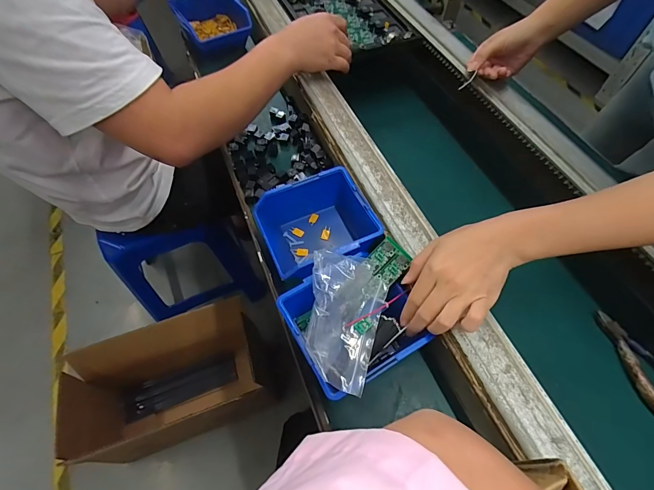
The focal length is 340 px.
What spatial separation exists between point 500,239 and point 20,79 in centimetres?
53.4

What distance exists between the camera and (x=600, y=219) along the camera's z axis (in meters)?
0.308

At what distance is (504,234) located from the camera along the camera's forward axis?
326 millimetres

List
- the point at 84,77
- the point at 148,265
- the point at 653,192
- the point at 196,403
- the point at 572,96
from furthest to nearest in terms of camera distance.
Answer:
the point at 572,96 > the point at 148,265 > the point at 196,403 > the point at 84,77 > the point at 653,192

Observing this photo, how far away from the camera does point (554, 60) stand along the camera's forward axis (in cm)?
149.7

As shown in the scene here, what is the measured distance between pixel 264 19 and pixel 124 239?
544 millimetres

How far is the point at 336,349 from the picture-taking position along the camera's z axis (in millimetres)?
351

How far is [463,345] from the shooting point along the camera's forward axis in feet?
1.123

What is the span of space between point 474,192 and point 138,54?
1.734 ft

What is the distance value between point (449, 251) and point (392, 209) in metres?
0.107

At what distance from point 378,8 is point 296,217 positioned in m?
0.499

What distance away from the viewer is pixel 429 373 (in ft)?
1.276

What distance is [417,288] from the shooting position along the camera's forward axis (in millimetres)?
355

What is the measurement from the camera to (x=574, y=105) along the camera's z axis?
1.491 meters

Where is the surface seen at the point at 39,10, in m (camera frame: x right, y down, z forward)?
(-0.294, -0.240, 0.352)

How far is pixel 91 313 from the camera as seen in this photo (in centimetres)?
107.7

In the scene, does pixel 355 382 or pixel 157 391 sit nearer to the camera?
pixel 355 382

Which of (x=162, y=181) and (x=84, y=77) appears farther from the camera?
(x=162, y=181)

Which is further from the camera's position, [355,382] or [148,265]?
[148,265]

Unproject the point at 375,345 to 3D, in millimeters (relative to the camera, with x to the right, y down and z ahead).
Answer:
(54, 112, 384)

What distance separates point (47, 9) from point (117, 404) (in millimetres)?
880

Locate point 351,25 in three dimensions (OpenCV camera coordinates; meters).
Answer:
(0.048, -0.424, 0.664)

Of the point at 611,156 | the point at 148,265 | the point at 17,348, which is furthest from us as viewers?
the point at 17,348
